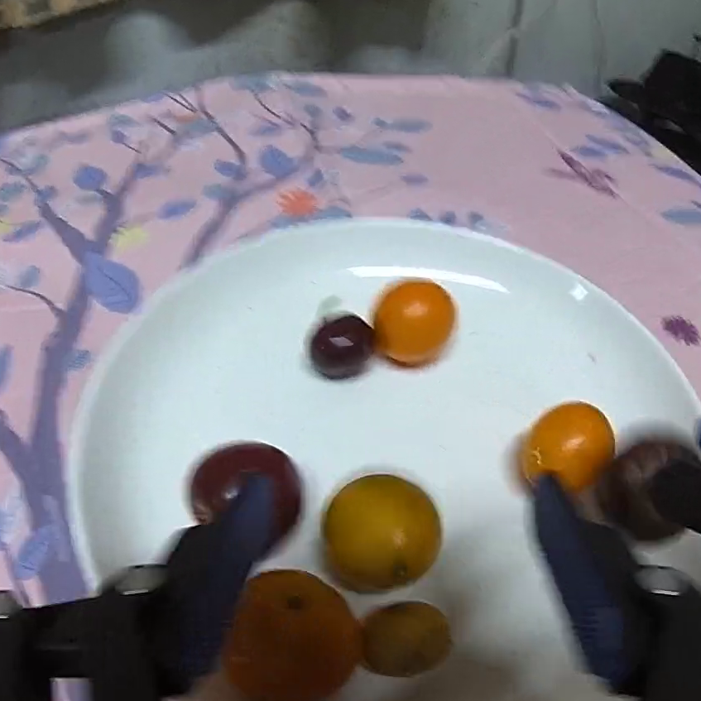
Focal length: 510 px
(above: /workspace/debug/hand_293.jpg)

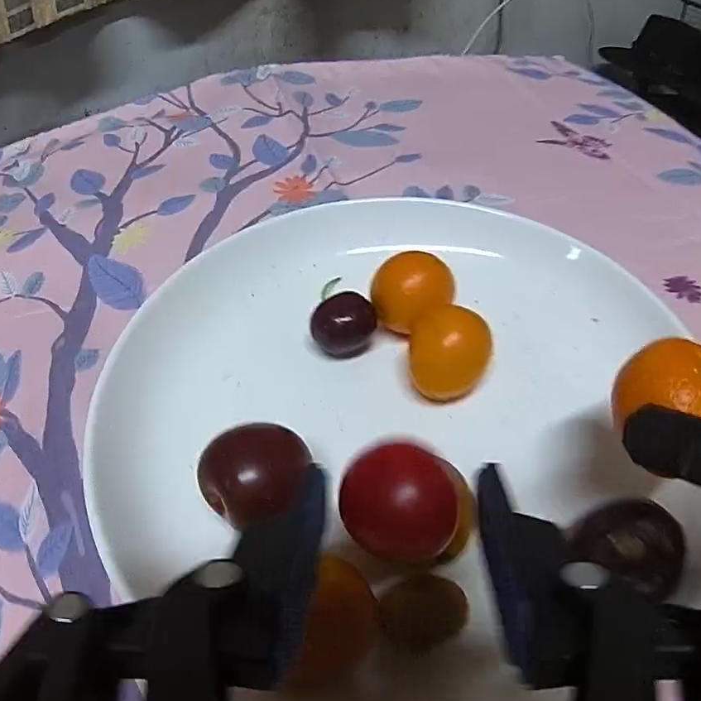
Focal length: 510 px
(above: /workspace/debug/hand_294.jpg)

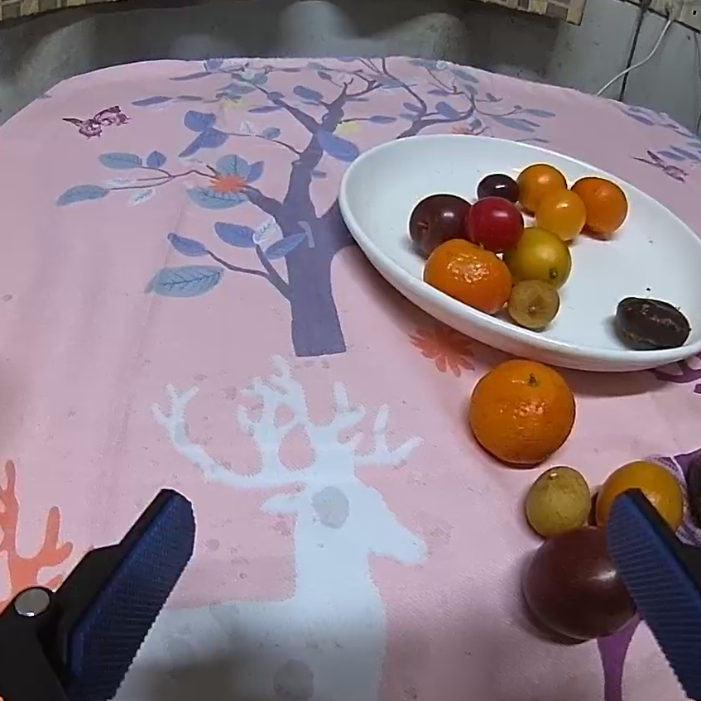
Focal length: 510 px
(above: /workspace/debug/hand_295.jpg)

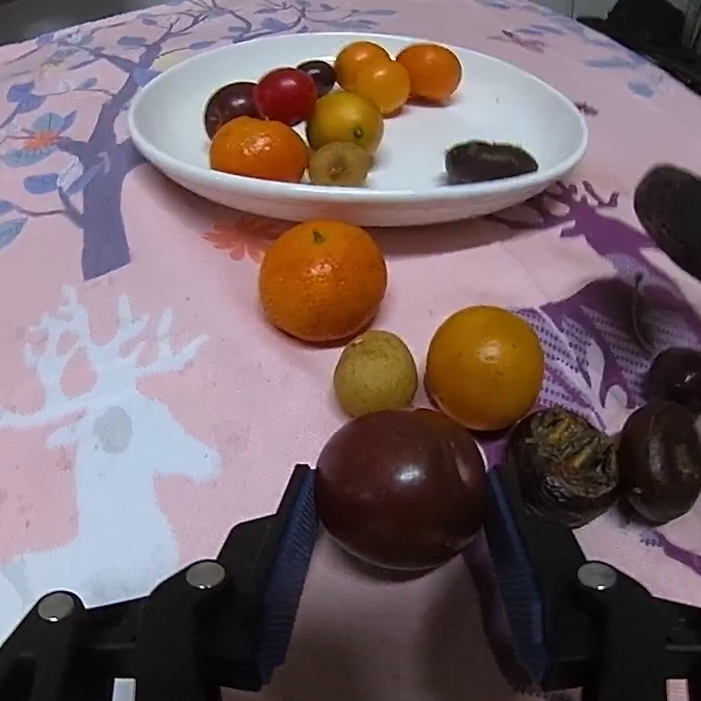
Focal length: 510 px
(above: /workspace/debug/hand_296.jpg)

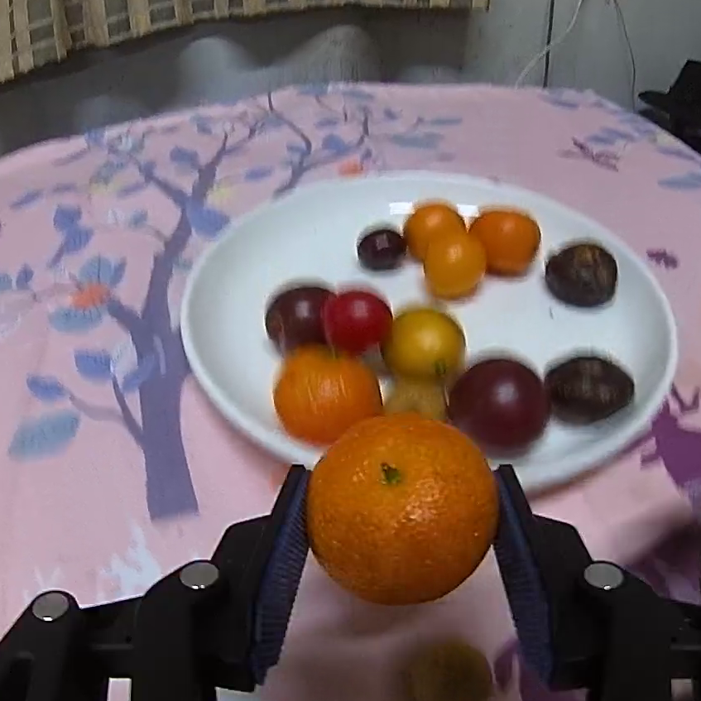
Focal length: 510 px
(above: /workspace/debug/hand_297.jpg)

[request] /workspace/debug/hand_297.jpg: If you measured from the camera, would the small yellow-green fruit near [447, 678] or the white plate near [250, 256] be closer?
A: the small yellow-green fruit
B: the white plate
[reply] A: the small yellow-green fruit
